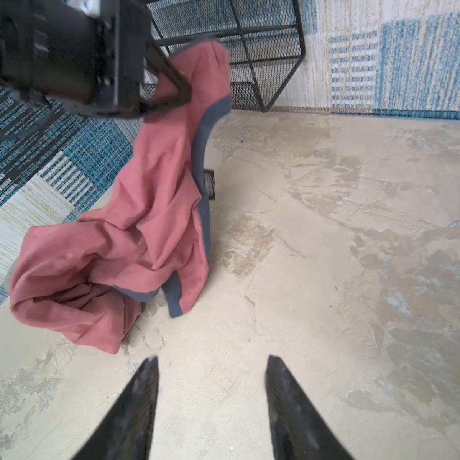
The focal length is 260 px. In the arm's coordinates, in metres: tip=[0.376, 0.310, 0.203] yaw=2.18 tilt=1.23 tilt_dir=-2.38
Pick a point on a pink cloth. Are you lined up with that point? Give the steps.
Pink cloth: at (138, 240)
Going straight down, the gripper lands at: (295, 429)
Offset right in the image ≈ -0.121 m
Offset up in the image ≈ 0.158 m
Image right, in the arm's axes = (cos(yaw), sin(yaw)) = (cos(2.18), sin(2.18)) = (-0.572, 0.820)
Image up, in the arm's axes = (-sin(yaw), cos(yaw)) = (-0.820, -0.572)
Move = offset right × image right + offset up × image up = -0.121 × (-0.572, 0.820) + 0.158 × (-0.820, -0.572) = (-0.060, -0.190) m
Goal = tip + move = (0.376, 0.310) + (-0.060, -0.190) = (0.316, 0.120) m
Distance to move = √((-0.060)² + (-0.190)²) = 0.199 m
Lined up (within 0.02 m)? 0.199 ≥ 0.02, so no
